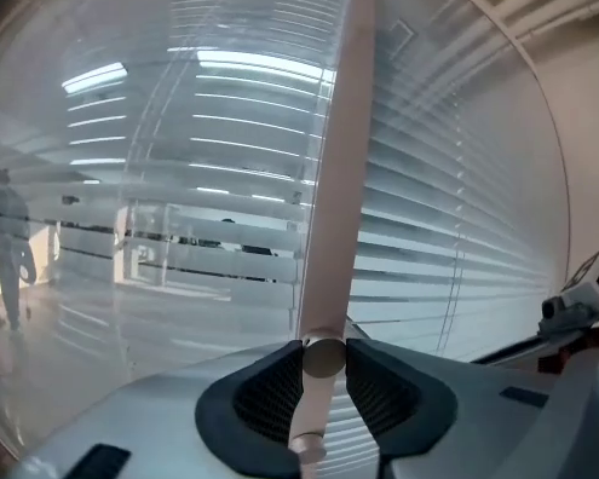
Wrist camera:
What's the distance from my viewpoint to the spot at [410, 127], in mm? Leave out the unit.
158
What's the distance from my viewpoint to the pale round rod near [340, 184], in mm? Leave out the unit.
109
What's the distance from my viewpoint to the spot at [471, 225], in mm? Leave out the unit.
173
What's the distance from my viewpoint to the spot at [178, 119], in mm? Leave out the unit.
129
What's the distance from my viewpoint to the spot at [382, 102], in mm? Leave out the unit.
152
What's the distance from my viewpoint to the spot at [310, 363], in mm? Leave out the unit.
93
